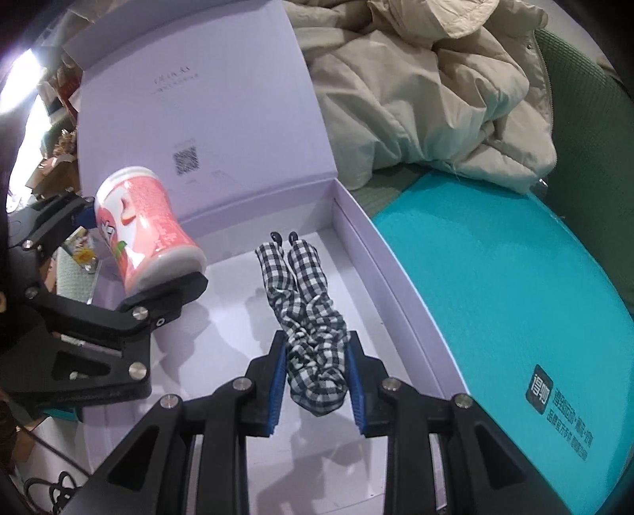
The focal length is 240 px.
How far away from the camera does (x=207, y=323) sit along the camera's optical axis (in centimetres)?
17.8

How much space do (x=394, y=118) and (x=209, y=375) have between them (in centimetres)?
27.9

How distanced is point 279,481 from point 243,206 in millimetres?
197

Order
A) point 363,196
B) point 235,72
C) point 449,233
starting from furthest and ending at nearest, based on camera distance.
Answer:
point 363,196 → point 449,233 → point 235,72

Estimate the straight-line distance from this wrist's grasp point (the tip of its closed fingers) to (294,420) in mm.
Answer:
60

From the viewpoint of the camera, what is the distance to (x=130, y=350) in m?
0.075

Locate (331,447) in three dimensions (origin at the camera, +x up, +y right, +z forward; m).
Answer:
(-0.109, 0.010, 0.127)

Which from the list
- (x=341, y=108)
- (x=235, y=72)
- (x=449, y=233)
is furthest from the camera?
(x=449, y=233)

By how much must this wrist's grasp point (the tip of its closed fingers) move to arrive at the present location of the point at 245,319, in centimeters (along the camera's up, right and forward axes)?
(0.2, -5.4, 5.0)

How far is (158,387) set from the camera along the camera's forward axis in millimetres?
148

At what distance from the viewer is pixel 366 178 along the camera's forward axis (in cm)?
26.1

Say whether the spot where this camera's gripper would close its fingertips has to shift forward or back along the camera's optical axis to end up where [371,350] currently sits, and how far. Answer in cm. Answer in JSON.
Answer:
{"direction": "forward", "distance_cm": 3.2}

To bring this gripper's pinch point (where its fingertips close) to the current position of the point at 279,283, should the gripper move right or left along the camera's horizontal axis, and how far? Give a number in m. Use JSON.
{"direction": "left", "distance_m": 0.019}

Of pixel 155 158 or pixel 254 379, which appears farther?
pixel 155 158

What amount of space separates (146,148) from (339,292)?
19.6cm

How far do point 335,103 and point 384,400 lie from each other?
9.56 inches

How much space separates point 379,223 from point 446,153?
119 mm

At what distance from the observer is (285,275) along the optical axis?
0.123m

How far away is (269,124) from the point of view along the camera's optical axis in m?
0.158

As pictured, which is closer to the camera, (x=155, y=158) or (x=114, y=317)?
(x=114, y=317)

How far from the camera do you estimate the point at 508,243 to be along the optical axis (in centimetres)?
21.7

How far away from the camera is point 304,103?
15.9cm

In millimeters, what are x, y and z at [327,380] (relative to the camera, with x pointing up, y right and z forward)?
(-42, 5, 90)

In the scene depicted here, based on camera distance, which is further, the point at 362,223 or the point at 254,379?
the point at 362,223

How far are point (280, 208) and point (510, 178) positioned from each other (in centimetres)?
30.9

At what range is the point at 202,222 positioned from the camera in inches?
6.76

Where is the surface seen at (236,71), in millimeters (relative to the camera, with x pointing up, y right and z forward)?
(165, -63, 139)
